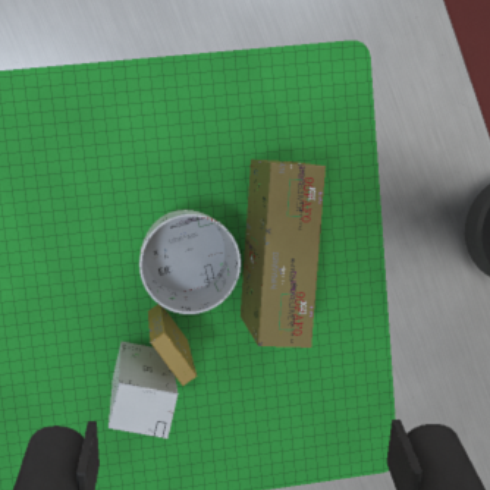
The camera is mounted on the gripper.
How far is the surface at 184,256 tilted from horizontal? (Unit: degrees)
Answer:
roughly 0°
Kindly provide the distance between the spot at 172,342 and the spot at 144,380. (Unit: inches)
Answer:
roughly 1.3 inches
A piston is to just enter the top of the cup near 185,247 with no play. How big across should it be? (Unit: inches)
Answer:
roughly 2.6 inches
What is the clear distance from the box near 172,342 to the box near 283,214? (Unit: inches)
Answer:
roughly 1.8 inches
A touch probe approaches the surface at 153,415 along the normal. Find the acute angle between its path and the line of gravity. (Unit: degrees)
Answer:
roughly 0°
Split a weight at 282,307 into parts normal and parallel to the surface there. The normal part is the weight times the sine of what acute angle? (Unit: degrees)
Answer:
roughly 90°
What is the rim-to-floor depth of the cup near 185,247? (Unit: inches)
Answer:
roughly 2.0 inches
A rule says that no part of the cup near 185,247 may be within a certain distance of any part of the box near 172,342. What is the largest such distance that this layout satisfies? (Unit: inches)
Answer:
roughly 0.4 inches
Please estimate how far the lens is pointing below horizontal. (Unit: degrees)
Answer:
roughly 77°
